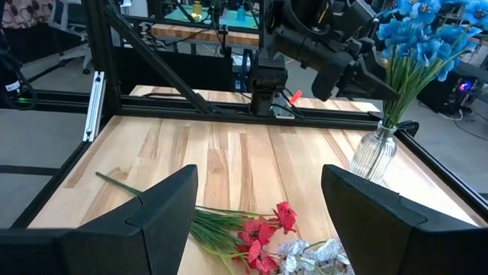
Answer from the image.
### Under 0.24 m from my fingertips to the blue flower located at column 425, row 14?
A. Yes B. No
B

